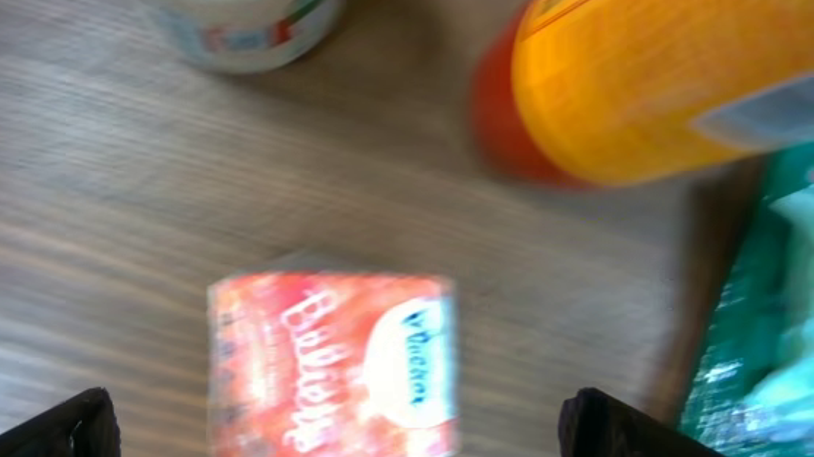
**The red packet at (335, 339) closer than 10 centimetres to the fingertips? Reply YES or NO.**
YES

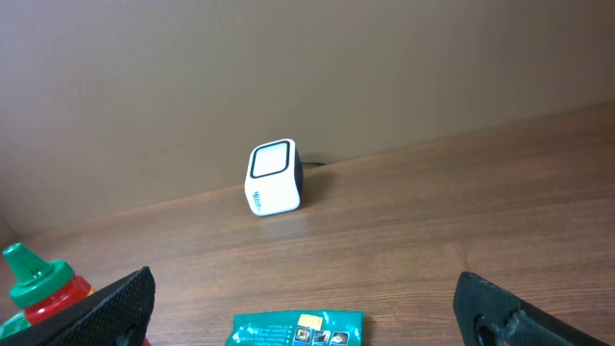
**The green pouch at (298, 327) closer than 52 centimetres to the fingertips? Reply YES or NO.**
YES

